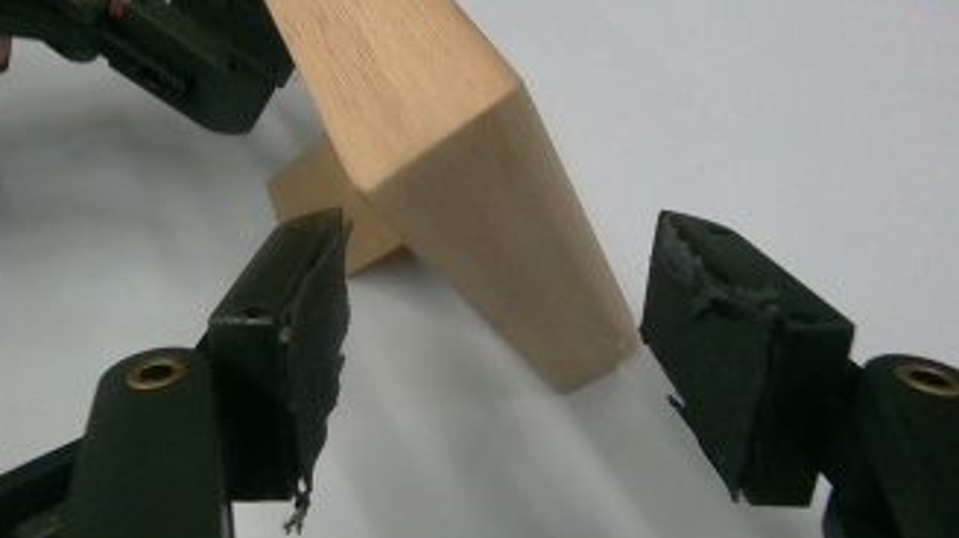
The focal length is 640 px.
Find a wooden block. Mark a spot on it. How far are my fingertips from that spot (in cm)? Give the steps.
Where the fingertips would meet: at (484, 279), depth ≈ 11.2 cm
Wooden block: at (442, 144), depth ≈ 9.0 cm
Ahead = object depth − fingertip depth = 9.0 − 11.2 = -2.2 cm
Right of the fingertips ≈ -0.8 cm
Down from the fingertips ≈ -2.1 cm
Straight-line distance = √(ahead² + right² + down²) = √((-2.2)² + (-0.8)² + (-2.1)²) = 3.1 cm
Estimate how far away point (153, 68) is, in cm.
15.8
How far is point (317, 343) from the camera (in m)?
0.080
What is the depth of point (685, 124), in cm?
25.5
